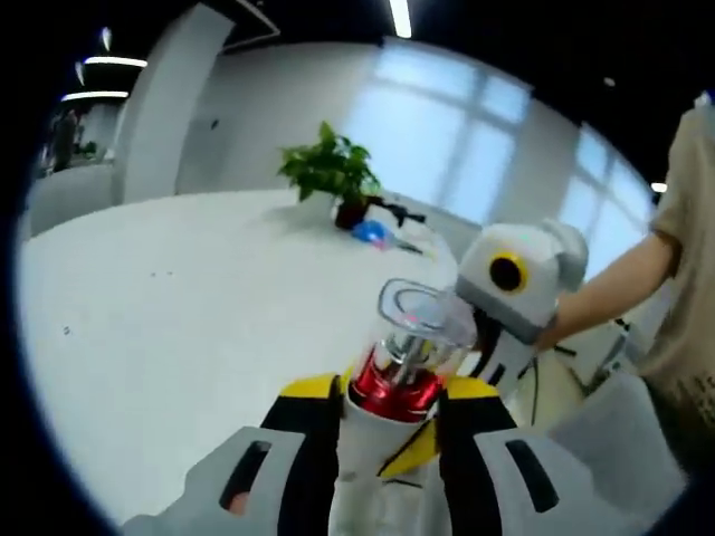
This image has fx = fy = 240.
What depth would a depth sensor at the camera report for the point at (402, 94)? Roughly is fine. Say it as you would aloud. One hundred seventy-five centimetres
Calculate the distance from the point at (412, 108) to the point at (477, 165). Roughly is fine. Say it as you would aloud. Eighty-one centimetres
How far off is the point at (337, 367) from whoever took this picture? Roughly is fine. Say it as you would aloud. Twenty-seven centimetres
Depth to the point at (418, 162), please. Roughly is fine. Say it as you would aloud. One hundred ninety-seven centimetres
